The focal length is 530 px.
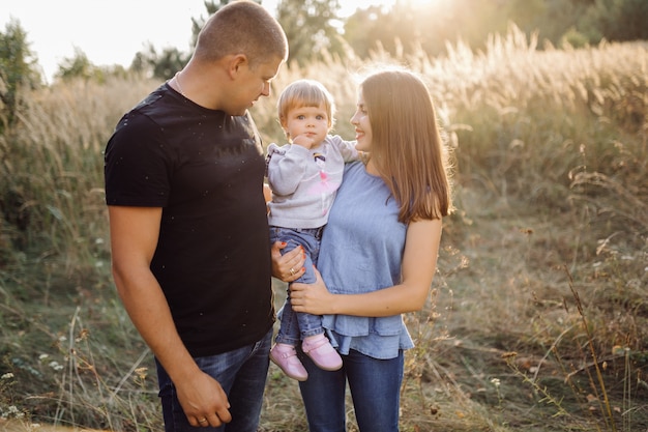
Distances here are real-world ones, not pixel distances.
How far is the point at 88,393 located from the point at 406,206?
99.0 inches

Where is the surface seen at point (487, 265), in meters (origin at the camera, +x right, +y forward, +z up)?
(1.54, 5.04, -0.47)

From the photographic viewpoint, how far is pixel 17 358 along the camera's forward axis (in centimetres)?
335

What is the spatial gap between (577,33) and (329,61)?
54.6ft

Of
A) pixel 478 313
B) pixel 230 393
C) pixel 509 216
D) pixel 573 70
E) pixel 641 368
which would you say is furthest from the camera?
pixel 573 70

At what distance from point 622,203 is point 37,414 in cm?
498

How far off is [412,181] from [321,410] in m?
0.90

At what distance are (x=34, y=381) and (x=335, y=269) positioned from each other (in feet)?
8.24

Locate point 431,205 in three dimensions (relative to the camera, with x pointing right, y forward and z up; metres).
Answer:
(0.37, 1.85, 0.04)

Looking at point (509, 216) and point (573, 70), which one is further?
point (573, 70)

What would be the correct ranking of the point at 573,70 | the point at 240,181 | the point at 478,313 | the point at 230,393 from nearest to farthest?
the point at 240,181
the point at 230,393
the point at 478,313
the point at 573,70

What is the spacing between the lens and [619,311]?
3734mm

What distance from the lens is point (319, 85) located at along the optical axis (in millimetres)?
2160

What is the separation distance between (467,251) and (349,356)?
12.0ft

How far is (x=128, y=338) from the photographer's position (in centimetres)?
400

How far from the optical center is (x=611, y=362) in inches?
131

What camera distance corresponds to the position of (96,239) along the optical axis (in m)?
5.48

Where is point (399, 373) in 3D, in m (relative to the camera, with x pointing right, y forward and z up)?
(0.27, 1.93, -0.57)

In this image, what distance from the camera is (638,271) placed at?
4066 millimetres

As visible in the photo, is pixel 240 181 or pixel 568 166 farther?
pixel 568 166

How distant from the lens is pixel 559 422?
2885mm

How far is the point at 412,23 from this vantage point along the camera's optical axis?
23734 mm

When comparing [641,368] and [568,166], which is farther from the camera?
[568,166]
